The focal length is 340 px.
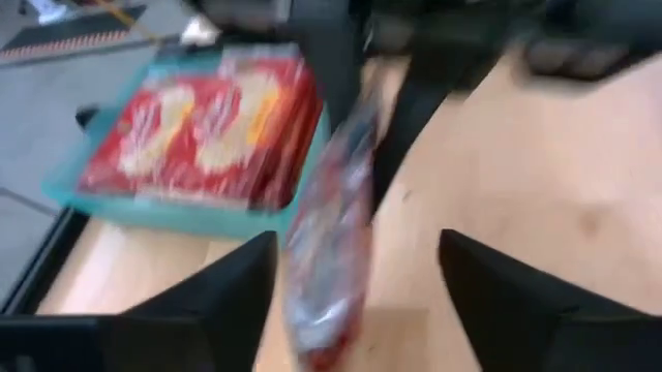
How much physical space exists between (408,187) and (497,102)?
0.411 feet

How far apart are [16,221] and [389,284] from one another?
7.358 feet

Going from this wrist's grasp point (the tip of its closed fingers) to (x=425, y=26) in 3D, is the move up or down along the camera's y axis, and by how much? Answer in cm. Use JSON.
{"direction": "up", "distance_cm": 7.5}

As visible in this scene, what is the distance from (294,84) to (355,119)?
0.619 feet

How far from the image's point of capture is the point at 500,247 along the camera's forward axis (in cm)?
24.3

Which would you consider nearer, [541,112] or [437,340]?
[437,340]

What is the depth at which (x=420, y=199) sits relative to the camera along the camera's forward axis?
0.281m

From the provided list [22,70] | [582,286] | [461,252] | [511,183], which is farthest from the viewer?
[22,70]

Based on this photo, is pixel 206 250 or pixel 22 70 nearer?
pixel 206 250

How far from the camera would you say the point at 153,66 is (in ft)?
1.260

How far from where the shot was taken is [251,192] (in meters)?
0.243

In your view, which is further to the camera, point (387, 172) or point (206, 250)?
point (206, 250)

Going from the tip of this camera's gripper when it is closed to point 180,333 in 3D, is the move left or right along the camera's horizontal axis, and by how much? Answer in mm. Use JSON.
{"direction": "left", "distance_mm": 34}

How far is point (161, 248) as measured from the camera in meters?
0.319

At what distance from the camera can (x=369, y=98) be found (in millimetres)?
129

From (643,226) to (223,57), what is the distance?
391mm

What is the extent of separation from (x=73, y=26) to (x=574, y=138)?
13.355ft

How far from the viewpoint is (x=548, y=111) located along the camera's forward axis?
0.978 feet

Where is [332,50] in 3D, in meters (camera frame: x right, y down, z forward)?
(0.000, -0.051, 0.122)

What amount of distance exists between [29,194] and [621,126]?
245.9 cm

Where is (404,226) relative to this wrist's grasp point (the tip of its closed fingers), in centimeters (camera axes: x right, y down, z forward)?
(4.7, 1.1, 16.1)

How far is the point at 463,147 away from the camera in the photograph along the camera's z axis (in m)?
0.299

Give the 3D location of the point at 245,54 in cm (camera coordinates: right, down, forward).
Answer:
(-9.2, -14.0, 34.7)

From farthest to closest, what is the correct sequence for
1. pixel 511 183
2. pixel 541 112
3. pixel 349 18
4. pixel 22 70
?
pixel 22 70
pixel 541 112
pixel 511 183
pixel 349 18

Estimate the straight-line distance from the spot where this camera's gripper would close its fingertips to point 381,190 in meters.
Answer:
0.031

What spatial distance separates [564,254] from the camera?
0.230 meters

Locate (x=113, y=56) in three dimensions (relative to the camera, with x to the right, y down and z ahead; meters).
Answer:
(-1.669, -1.008, 2.510)
